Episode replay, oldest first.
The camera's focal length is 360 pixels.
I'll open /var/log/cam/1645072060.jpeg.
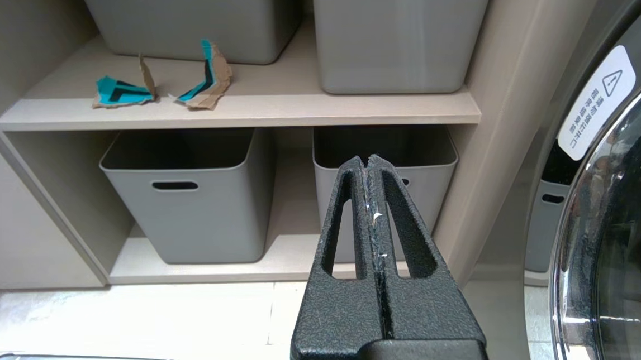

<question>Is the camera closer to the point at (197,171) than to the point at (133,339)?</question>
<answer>Yes</answer>
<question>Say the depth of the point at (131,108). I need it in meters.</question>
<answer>0.564</answer>
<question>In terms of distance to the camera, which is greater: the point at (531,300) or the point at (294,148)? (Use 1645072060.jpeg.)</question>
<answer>point at (294,148)</answer>
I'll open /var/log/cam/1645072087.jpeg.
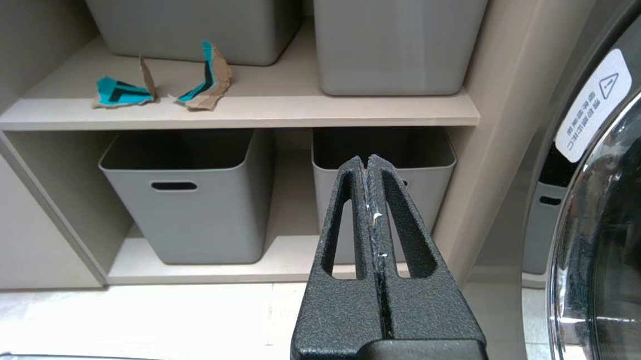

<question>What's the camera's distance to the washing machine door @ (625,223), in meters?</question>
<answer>0.296</answer>
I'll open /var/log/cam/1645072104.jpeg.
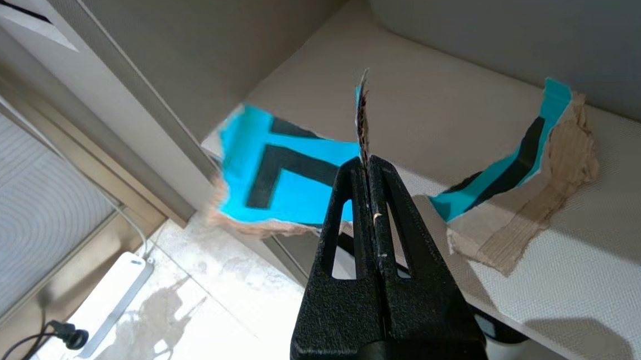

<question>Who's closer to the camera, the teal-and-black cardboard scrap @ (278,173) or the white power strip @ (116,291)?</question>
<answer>teal-and-black cardboard scrap</answer>
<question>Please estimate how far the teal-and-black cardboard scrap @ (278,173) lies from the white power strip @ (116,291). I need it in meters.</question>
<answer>0.854</answer>
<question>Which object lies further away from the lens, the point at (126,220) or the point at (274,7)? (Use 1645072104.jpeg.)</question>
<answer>point at (126,220)</answer>
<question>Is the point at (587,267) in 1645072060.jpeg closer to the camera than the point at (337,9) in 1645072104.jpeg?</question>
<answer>Yes</answer>
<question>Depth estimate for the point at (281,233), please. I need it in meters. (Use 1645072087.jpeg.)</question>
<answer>0.902</answer>
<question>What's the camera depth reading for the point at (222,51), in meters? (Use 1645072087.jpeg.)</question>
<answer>0.652</answer>
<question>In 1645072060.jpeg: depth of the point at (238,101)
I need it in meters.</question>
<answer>0.574</answer>
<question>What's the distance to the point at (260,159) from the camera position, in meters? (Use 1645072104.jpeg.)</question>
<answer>0.197</answer>
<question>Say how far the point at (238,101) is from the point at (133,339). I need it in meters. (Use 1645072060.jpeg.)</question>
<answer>0.553</answer>
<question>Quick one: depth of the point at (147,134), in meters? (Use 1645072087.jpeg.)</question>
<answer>0.778</answer>
